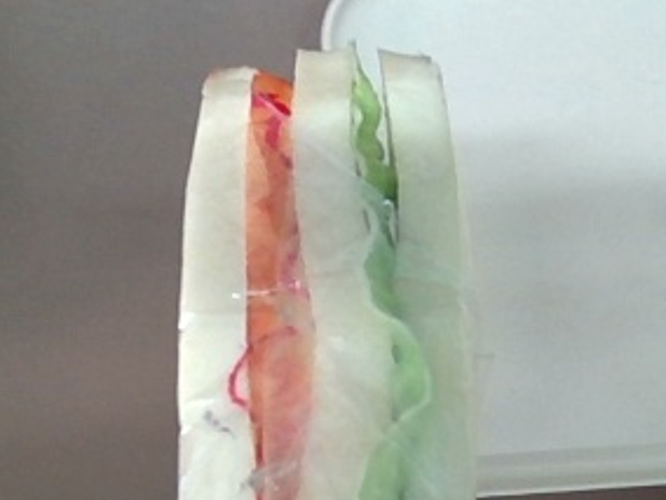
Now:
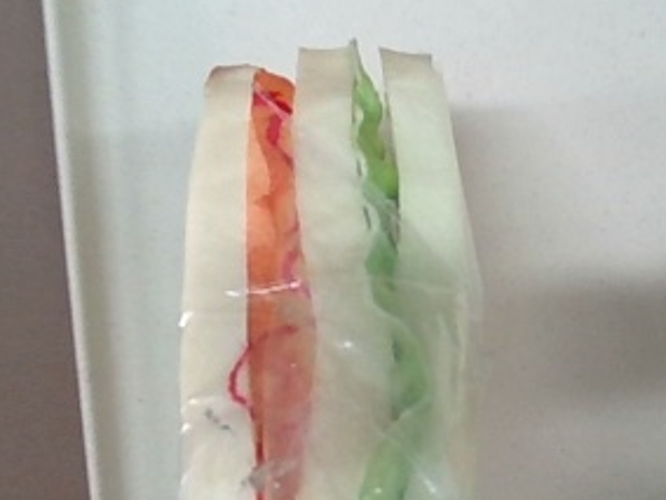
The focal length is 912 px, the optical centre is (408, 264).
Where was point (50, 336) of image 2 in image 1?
hidden
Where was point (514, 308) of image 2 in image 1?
[588, 234]
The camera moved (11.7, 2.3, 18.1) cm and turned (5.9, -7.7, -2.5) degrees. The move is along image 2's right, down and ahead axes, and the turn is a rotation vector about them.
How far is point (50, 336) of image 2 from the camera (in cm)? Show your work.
Same point in image 1: hidden, so can't triangulate
Estimated depth ≈ 26.5 cm
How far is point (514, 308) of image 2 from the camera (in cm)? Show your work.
Same point in image 1: (588, 234)
Lens distortion: small
Without the rotation = (588, 234) rotated by (-5.9, 7.7, 2.5) degrees = (719, 340)
Disparity in x = 719 − 514 = 205 px
Pixels from centre = 719 − 408 = 311 px
Depth = (focal length × move right − pixels from centre × move ahead) ÷ disparity = (912 × 11.7 − 311 × 18.1) ÷ 205 = (10670.4 − 5629.1) ÷ 205 = 5041.3 ÷ 205 = 24.6 cm
